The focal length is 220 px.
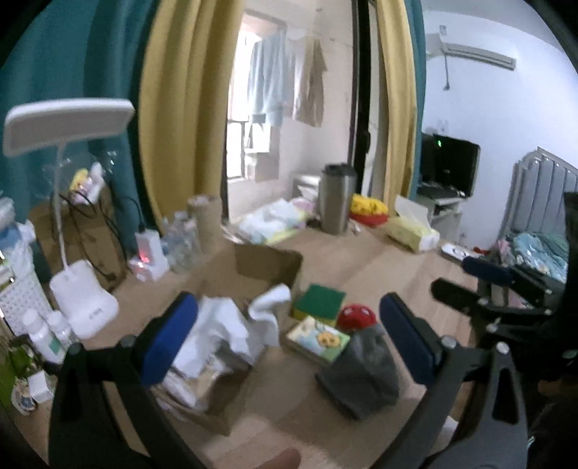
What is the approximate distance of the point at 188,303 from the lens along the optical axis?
0.324 feet

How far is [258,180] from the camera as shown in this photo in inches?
91.86

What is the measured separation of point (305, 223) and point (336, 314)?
12.94 inches

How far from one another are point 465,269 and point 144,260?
0.481 m

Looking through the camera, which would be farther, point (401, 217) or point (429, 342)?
point (401, 217)

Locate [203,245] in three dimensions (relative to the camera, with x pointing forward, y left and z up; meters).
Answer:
(0.438, 0.174, -0.026)

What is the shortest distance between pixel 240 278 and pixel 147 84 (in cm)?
42.7

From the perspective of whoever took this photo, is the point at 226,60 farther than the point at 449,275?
No

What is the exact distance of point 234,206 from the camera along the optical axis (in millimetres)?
2311

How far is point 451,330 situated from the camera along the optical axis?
9.82 inches

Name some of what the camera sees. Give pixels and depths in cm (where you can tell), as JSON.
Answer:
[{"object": "green-and-yellow sponge", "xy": [320, 301], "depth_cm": 30.2}, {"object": "red plush ball", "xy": [358, 318], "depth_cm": 26.6}, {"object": "white desk lamp", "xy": [83, 299]}, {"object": "printed cloth pack", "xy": [318, 339], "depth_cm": 23.6}, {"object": "steel tumbler", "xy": [338, 198], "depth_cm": 50.8}, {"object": "grey knitted cloth", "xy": [365, 372], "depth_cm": 19.1}]

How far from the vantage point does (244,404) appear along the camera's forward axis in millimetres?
175

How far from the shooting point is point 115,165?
30.3 cm

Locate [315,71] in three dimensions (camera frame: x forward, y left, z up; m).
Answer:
(1.273, -0.203, 1.159)

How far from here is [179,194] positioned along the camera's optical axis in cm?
45.5

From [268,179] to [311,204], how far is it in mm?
1808

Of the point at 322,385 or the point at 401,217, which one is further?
the point at 401,217

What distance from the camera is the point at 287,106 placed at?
1.491m
